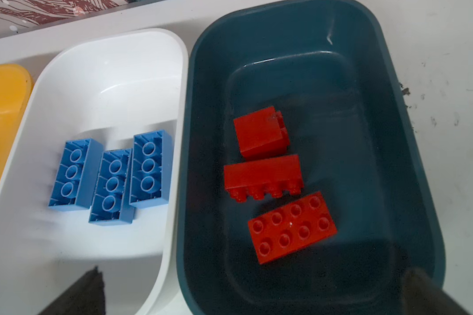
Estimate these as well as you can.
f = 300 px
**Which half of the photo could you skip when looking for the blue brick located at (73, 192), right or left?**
right

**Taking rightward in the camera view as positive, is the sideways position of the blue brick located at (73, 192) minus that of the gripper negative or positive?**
negative

